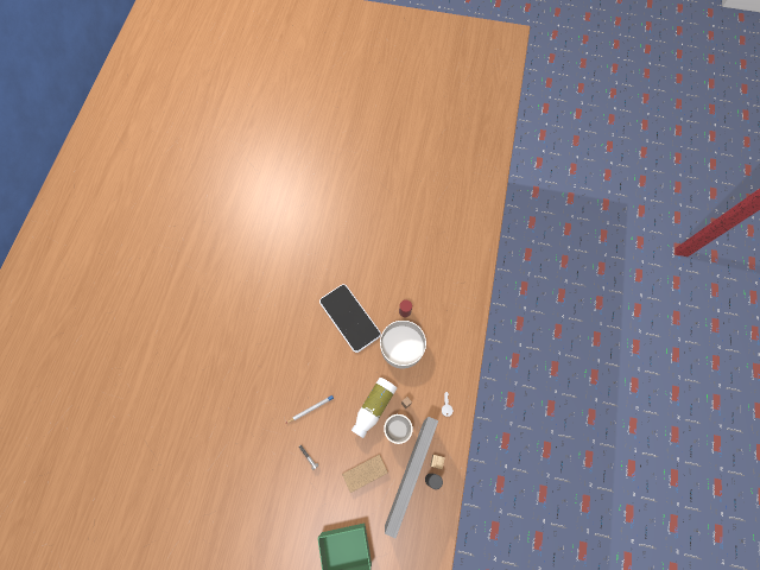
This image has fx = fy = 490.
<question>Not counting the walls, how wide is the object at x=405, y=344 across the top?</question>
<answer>0.10 m</answer>
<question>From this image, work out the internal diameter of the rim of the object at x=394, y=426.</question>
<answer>0.05 m</answer>
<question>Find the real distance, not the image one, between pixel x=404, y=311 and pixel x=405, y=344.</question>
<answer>0.08 m</answer>
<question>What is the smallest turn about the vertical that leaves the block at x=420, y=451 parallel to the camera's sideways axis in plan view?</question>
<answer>67 deg</answer>
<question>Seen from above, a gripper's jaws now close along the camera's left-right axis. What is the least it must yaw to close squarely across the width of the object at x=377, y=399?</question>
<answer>32 deg</answer>
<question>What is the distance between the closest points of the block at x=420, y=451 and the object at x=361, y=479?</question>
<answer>0.03 m</answer>
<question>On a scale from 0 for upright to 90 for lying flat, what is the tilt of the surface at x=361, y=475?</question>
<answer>90 deg</answer>
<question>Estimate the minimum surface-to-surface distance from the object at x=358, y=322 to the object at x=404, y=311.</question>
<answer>0.06 m</answer>
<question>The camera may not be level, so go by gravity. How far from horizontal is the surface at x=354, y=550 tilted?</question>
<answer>0 deg</answer>
